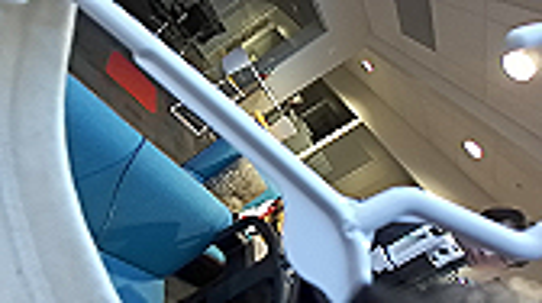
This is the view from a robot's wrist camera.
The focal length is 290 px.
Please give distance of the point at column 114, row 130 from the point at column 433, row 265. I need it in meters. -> 0.964 meters
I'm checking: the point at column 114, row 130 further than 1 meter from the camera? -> no
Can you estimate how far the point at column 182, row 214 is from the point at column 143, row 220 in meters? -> 0.109 meters
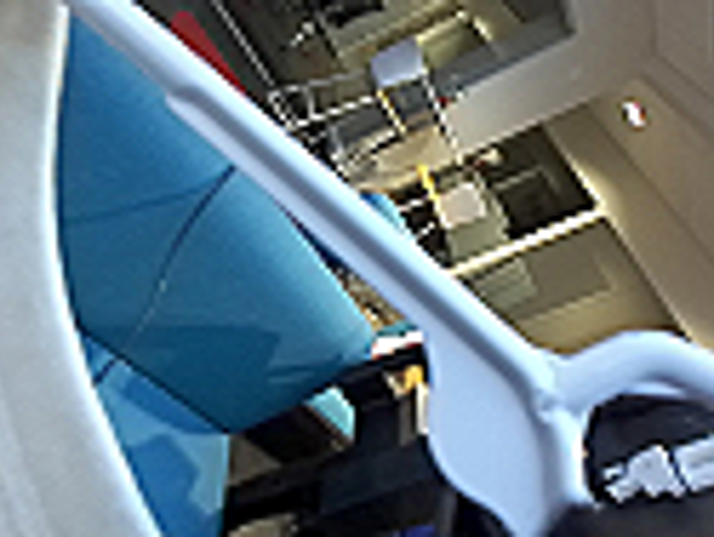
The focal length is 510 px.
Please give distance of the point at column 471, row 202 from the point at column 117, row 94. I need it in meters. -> 3.326 meters
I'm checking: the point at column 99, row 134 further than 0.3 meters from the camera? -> yes
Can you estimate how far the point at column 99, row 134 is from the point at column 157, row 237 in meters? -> 0.141 meters
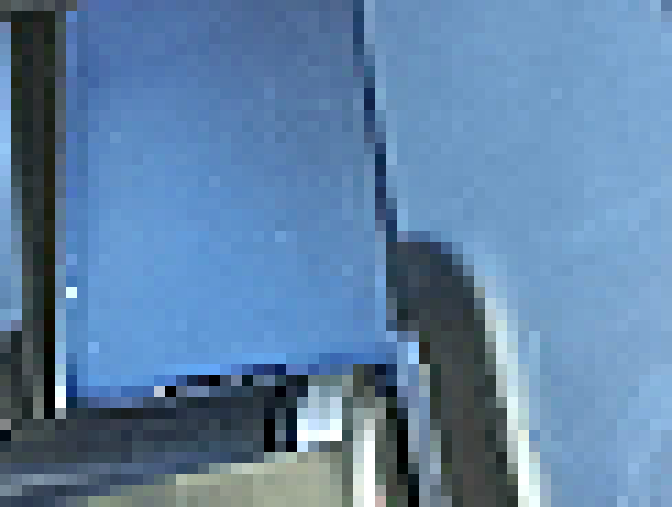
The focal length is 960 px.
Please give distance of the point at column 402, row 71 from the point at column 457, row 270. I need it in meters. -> 0.100 meters
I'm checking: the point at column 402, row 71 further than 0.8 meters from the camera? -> no
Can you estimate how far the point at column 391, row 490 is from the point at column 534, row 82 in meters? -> 0.198 meters
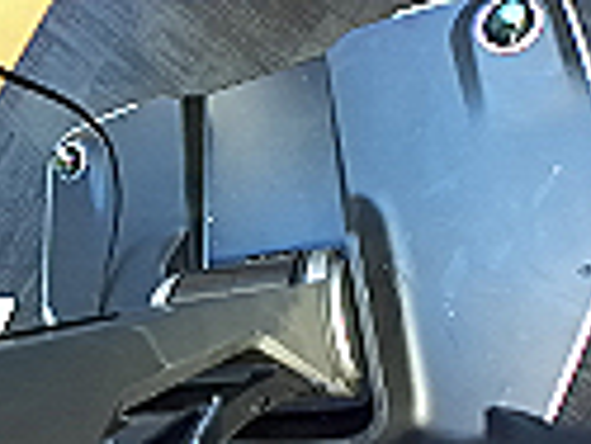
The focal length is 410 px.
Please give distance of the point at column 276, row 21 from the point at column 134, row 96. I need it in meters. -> 0.356 meters
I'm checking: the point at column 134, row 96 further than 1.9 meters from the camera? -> no
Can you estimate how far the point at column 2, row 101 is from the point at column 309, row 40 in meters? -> 0.817 meters
